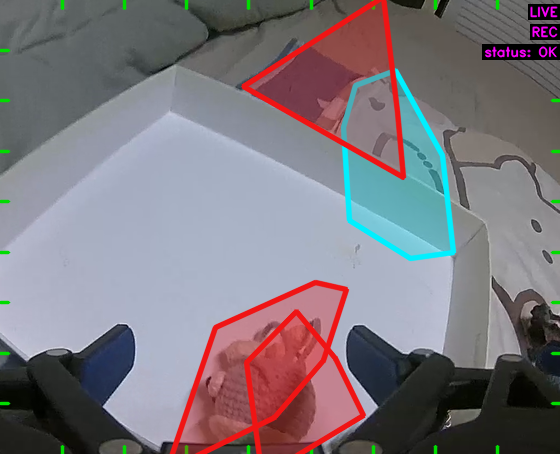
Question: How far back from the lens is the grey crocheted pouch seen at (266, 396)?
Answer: About 17.0 cm

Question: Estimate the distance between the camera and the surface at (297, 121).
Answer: About 33.0 cm

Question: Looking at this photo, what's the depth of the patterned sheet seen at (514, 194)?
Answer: About 45.0 cm

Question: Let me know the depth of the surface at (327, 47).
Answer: About 60.0 cm

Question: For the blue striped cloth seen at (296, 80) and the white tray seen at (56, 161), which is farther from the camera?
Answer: The blue striped cloth

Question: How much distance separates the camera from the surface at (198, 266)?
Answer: About 26.0 cm

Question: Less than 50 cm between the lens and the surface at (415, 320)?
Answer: Yes

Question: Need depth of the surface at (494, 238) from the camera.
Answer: About 37.9 cm

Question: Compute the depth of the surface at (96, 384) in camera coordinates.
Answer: About 10.3 cm

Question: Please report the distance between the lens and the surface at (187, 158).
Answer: About 32.8 cm

